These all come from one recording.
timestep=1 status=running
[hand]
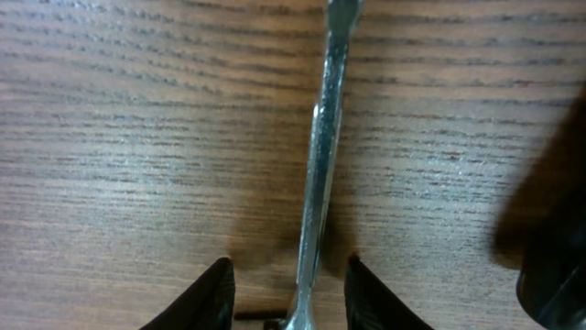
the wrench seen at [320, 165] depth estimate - 0.075 meters
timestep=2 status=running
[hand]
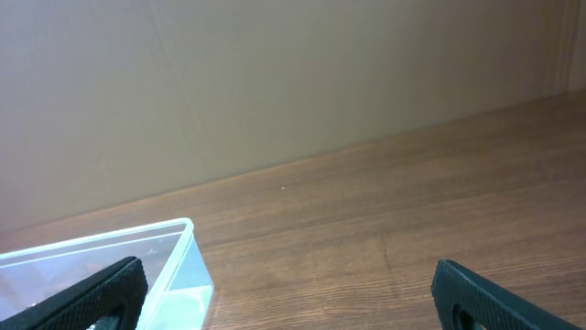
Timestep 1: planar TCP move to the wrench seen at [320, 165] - Right: 0.008 meters, up: 0.040 meters
